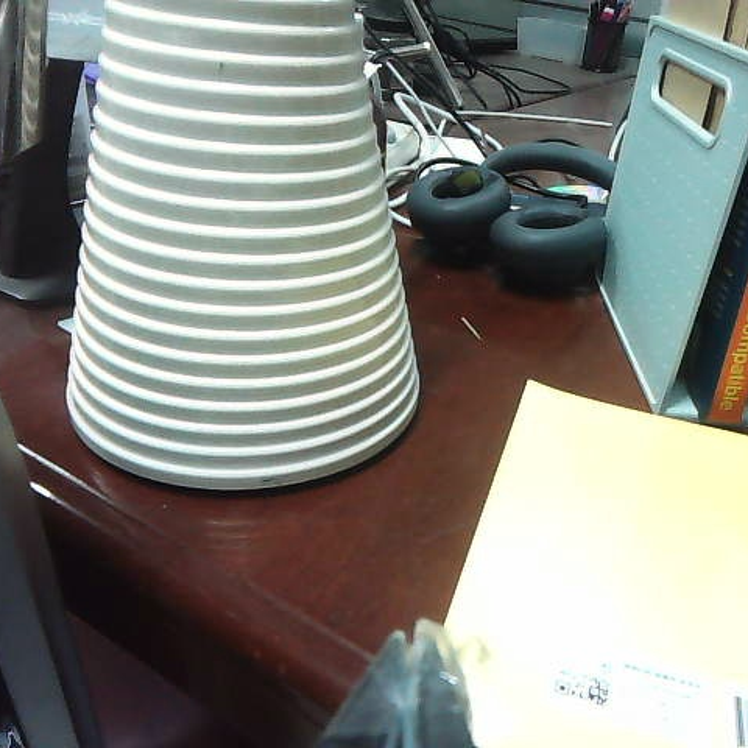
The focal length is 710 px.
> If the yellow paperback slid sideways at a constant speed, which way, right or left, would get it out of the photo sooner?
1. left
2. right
2
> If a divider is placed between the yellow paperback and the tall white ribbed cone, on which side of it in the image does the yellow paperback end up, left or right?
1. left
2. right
2
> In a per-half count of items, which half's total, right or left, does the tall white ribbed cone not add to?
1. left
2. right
2
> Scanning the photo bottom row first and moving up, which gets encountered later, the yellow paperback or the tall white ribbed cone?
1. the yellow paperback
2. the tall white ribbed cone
2
